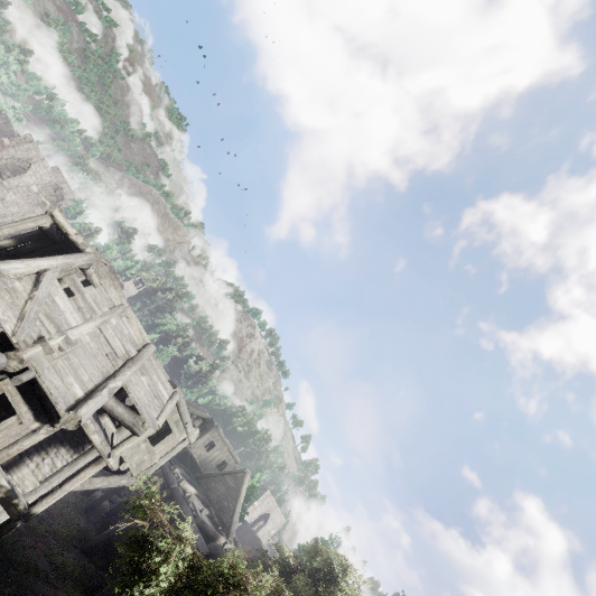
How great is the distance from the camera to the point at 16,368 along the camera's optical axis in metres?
9.94

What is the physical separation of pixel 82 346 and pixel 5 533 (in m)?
6.24

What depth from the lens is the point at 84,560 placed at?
1955cm

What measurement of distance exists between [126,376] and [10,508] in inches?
199

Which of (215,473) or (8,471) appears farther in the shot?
(215,473)

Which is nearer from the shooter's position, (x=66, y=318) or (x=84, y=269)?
(x=66, y=318)

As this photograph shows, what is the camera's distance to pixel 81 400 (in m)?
11.3

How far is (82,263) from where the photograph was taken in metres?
14.9

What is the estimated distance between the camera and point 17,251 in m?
18.3

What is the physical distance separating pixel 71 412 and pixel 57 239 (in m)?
11.2

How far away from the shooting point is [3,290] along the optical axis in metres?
10.6

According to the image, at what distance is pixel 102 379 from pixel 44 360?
2.31 m

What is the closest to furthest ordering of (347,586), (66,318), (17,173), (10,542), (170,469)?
(66,318) < (347,586) < (10,542) < (170,469) < (17,173)

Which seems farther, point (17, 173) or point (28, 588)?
point (17, 173)

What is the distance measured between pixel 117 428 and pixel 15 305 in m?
7.49

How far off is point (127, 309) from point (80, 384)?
194 inches

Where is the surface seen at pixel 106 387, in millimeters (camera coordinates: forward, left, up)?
(12274, 6227, -2884)

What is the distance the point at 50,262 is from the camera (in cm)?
1290

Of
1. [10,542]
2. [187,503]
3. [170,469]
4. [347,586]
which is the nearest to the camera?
[347,586]

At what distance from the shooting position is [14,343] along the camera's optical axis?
10.1m

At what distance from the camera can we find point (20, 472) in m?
14.3

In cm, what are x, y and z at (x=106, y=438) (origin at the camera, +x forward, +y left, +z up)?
(1451, 732, -538)

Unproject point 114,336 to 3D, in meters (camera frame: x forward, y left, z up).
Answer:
(14.46, 7.08, -1.47)
